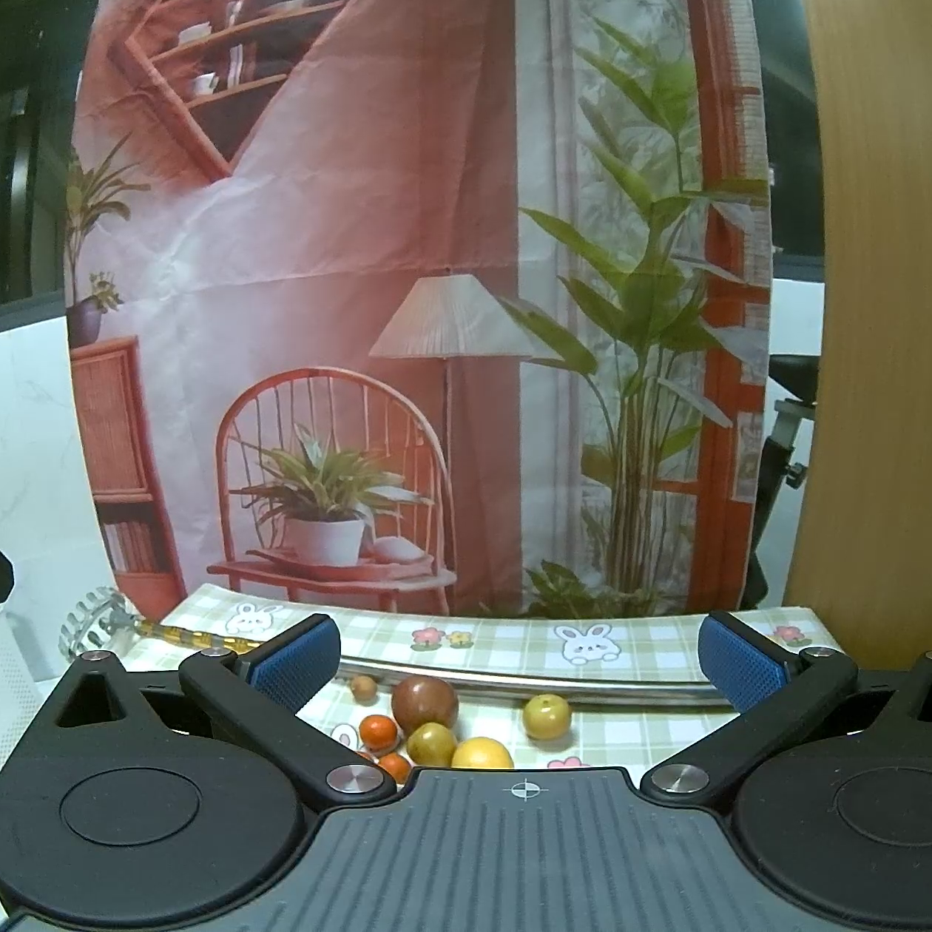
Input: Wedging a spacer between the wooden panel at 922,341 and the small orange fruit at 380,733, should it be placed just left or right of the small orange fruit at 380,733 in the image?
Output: Right.
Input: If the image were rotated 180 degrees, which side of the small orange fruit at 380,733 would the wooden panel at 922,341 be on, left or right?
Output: Left.
